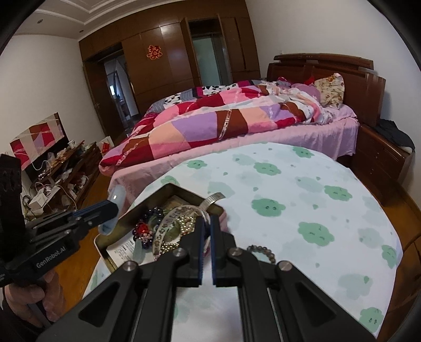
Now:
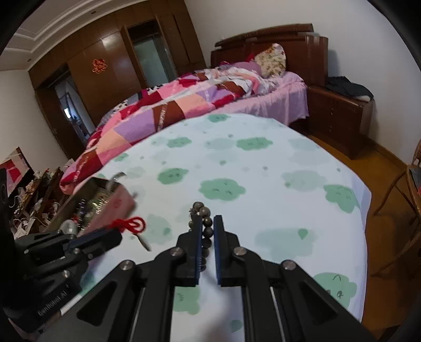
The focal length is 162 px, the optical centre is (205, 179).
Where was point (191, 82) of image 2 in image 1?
[253, 93]
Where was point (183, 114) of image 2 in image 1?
[247, 126]
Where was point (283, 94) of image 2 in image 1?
[339, 128]
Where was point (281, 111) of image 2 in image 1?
[333, 145]
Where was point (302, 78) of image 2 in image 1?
[356, 114]
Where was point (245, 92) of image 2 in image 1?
[306, 119]
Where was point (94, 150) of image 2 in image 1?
[145, 139]
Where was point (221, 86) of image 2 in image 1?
[284, 106]
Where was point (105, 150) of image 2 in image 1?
[160, 142]
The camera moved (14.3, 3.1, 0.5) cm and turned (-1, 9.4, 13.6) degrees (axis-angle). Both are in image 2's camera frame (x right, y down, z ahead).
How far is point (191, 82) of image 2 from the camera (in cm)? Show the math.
Same point in image 1: (253, 93)
Lens distortion: too large to triangulate
Estimated depth ~ 116.4 cm
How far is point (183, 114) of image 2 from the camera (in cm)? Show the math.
Same point in image 1: (247, 126)
Lens distortion: too large to triangulate
Estimated depth ~ 88.4 cm
